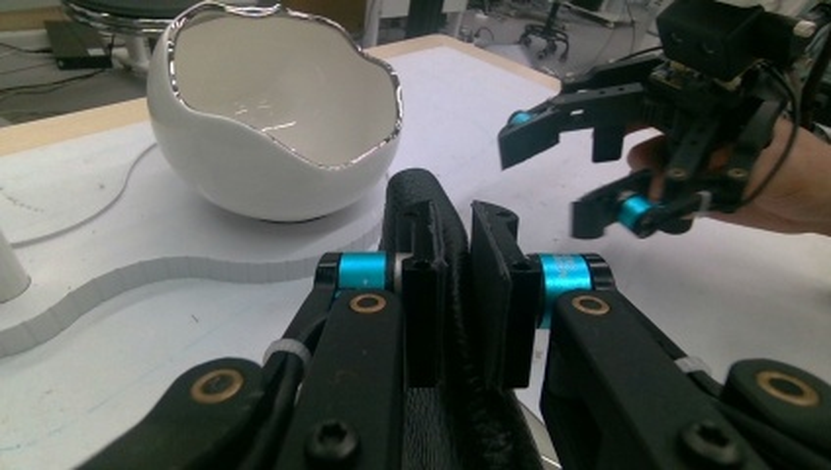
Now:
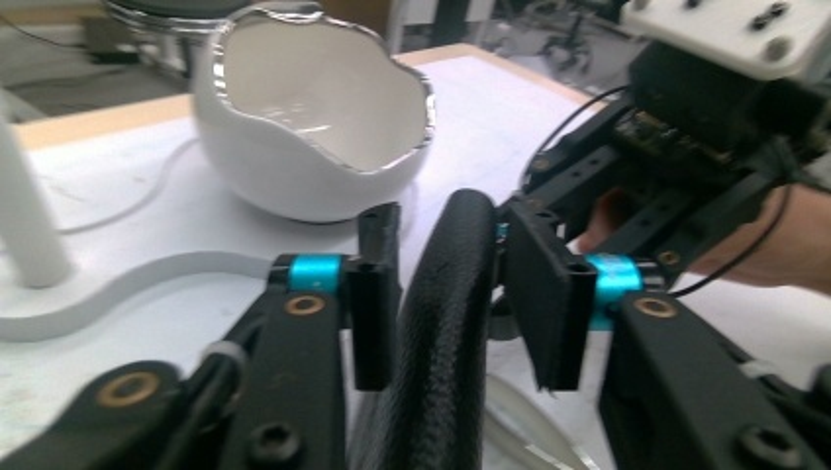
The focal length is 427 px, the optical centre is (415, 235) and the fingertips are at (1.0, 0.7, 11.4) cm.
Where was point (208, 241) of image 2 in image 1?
[174, 246]
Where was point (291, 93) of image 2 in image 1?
[253, 89]
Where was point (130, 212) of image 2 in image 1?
[90, 220]
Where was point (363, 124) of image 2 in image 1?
[331, 119]
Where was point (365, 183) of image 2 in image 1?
[333, 178]
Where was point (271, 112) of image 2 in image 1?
[233, 110]
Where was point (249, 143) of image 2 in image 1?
[209, 143]
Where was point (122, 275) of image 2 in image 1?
[83, 286]
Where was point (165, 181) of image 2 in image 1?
[127, 186]
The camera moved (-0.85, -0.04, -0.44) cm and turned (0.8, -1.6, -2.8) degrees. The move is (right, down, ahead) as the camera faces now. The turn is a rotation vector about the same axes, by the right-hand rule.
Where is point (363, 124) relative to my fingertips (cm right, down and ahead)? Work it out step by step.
Match in image 1: (331, 119)
Lens distortion: small
Without the rotation = (331, 119) rotated by (-0.8, 1.6, 2.8) degrees = (349, 122)
Disparity in x = 349 - 363 = -14 px
Pixels from centre = 349 - 415 = -66 px
Depth = (focal length × move right - pixels from centre × move ahead) / disparity = (427 × (-0.85) - (-66) × (-0.44)) / (-14) = (-362.95 - 29.04) / (-14) = -391.99 / (-14) = 28.0 cm
Right of the camera = (x - centre x) × depth / focal length = (363 - 415) × 28.0 / 427 = -3.4 cm
Down from the camera = (y - centre y) × depth / focal length = (124 - 235) × 28.0 / 427 = -7.3 cm
From the fingertips = (right, down, depth) - fingertips = (-3.4, -7.3, 28.0) - (1.0, 0.7, 11.4) = (-4.4, -8.0, 16.6) cm
Between the fingers? no
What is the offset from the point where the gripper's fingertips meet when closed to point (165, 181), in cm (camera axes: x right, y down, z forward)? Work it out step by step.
Match in image 1: (127, 186)
Lens distortion: small
Without the rotation = (127, 186) rotated by (-0.8, 1.6, 2.8) degrees = (147, 179)
Disparity in x = 147 - 165 = -18 px
Pixels from centre = 147 - 415 = -268 px
Depth = (focal length × move right - pixels from centre × move ahead) / disparity = (427 × (-0.85) - (-268) × (-0.44)) / (-18) = (-362.95 - 117.92) / (-18) = -480.87 / (-18) = 26.7 cm
Right of the camera ≈ -15.8 cm
Down from the camera ≈ -3.4 cm
From the fingertips = (right, down, depth) - fingertips = (-15.8, -3.4, 26.7) - (1.0, 0.7, 11.4) = (-16.8, -4.1, 15.3) cm
Between the fingers? no
